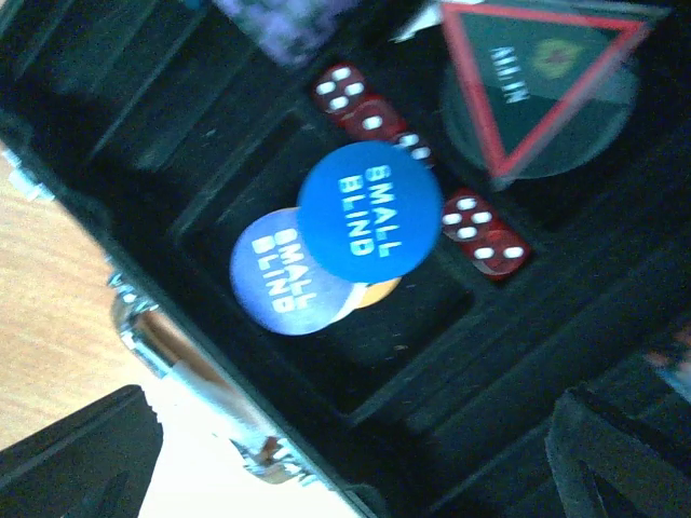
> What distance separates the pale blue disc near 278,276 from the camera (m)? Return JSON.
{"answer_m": 0.16}
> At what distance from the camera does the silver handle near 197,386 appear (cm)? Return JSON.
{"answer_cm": 19}
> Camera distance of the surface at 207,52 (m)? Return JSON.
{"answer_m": 0.16}
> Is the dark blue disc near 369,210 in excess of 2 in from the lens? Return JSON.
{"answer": true}
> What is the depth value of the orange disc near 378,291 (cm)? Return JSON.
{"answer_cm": 16}
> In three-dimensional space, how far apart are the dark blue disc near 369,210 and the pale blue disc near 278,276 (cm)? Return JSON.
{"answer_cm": 4}
